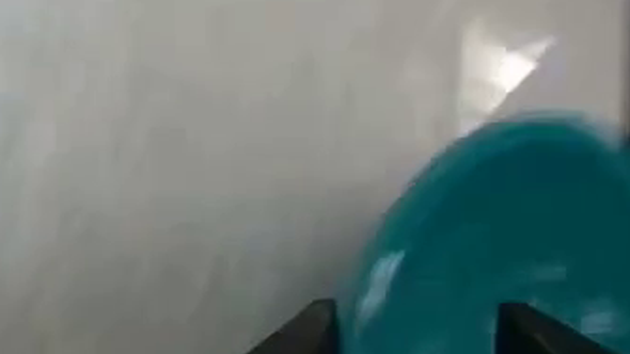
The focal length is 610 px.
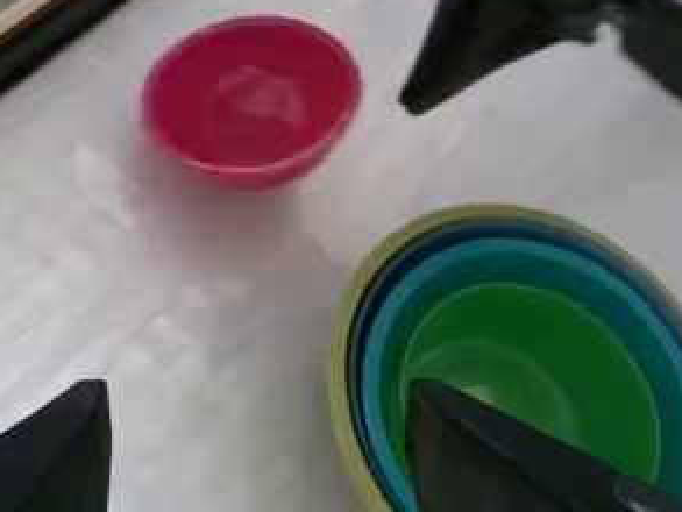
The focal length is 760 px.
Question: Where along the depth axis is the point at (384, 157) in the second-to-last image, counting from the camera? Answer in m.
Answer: The point at (384, 157) in the second-to-last image sits about 0.215 meters away.

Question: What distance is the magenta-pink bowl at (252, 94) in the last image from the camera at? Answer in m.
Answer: I'd say 0.443 meters.

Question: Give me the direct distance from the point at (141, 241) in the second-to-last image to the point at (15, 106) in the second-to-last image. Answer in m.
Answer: Approximately 0.042 meters.

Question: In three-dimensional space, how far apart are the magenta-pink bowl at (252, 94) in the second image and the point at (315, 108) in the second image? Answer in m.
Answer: 0.041 meters

